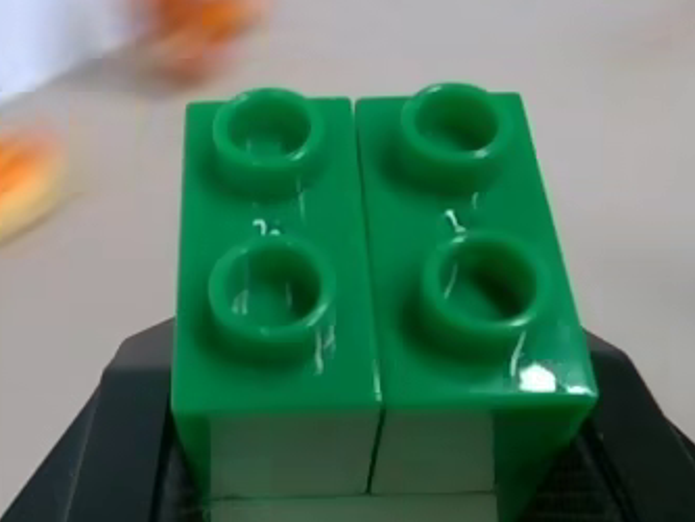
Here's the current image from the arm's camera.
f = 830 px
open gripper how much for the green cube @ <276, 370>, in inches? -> Maybe 0.7in.
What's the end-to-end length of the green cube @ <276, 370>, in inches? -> It's 1.5in long.
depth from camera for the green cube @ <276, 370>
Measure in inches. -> It's 2.7in away.
